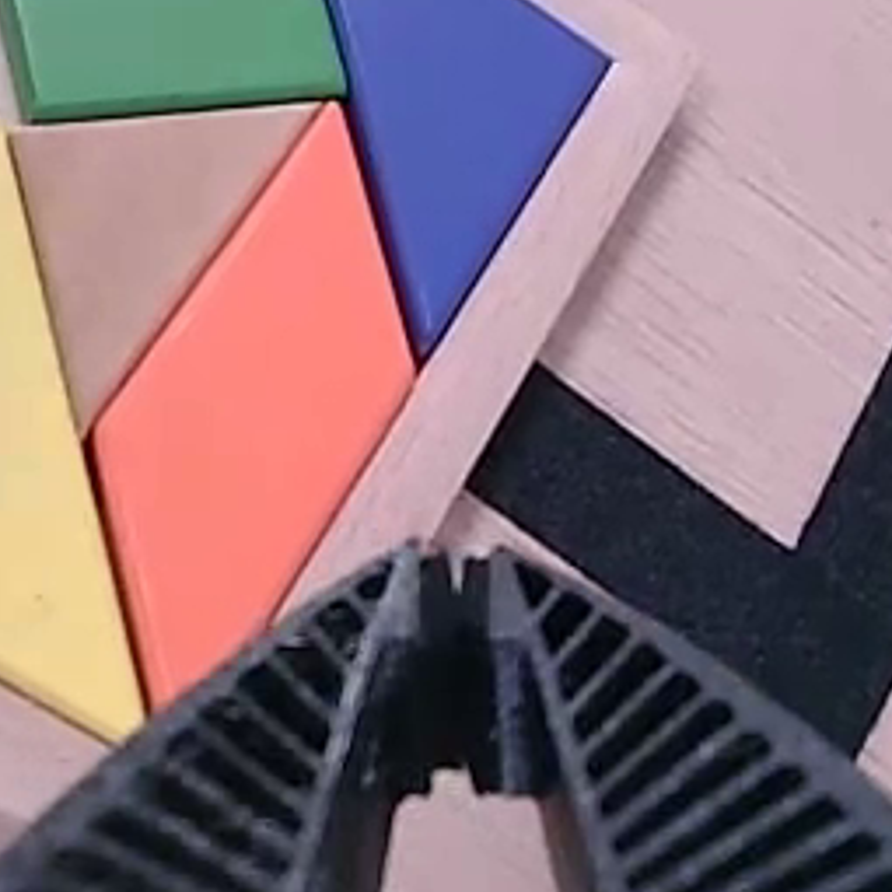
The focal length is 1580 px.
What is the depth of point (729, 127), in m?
0.215
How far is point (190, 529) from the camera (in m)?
0.162
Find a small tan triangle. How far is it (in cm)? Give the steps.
Position in the image: (131, 197)
Edges: (13, 133), (200, 268)
Apparent size = sqrt((200 - 13)**2 + (268 - 133)**2) = 231 px
True size ~ 2.4 cm
Distance = focal length * true size / apparent size = 1580 * 2.4 / 231 = 16.4 cm
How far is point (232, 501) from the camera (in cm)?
16.4
